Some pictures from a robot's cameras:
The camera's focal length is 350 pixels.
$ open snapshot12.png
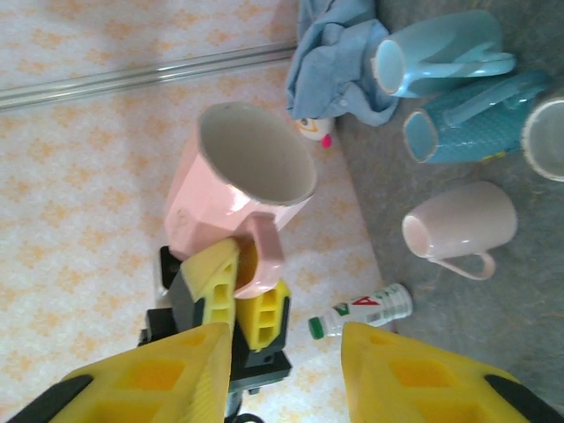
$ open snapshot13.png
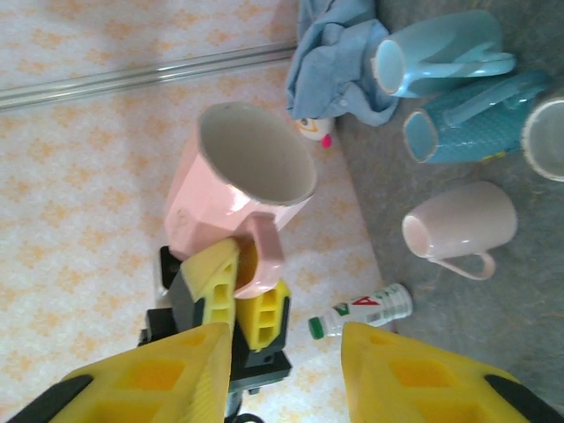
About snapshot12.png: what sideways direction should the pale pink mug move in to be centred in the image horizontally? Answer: Left
